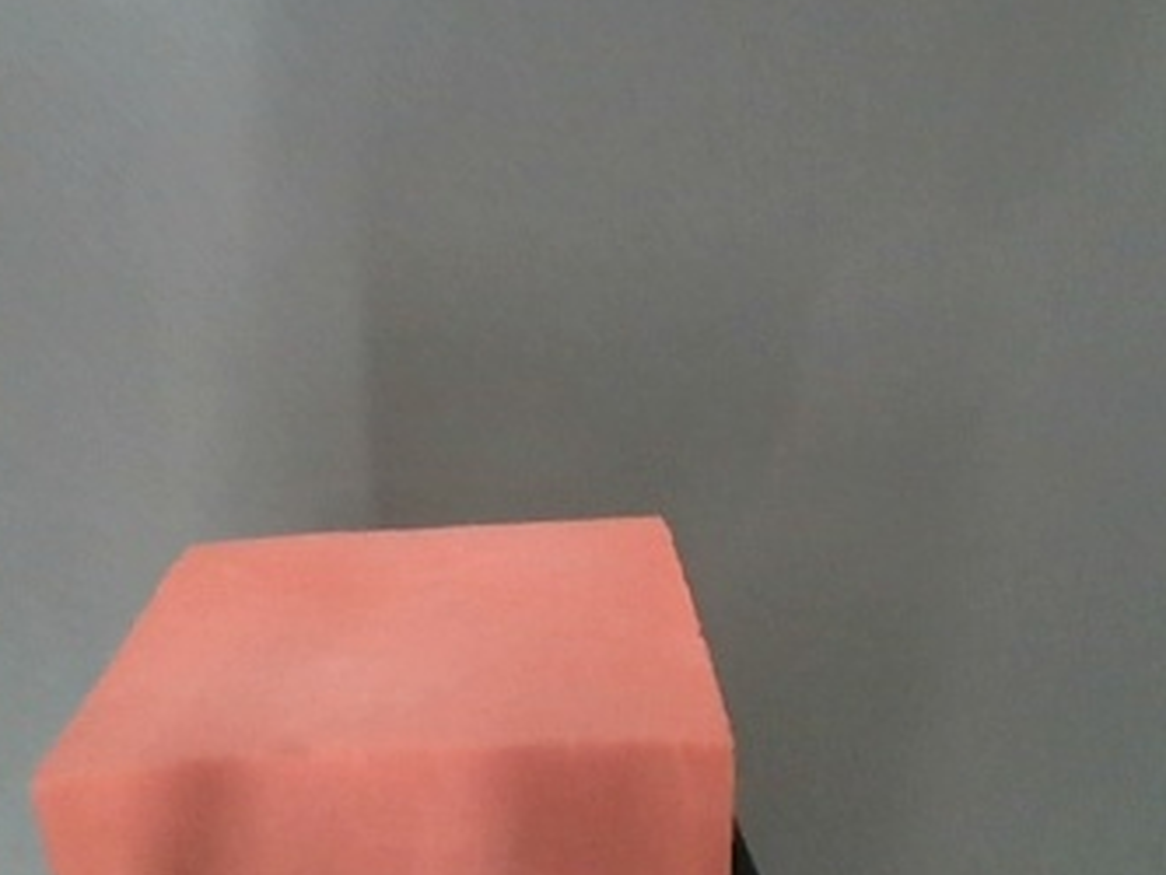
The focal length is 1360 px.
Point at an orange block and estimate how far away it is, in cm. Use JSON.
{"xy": [386, 796], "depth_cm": 11.3}
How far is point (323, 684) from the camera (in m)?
0.127
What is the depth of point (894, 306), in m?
0.242
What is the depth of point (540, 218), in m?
0.234
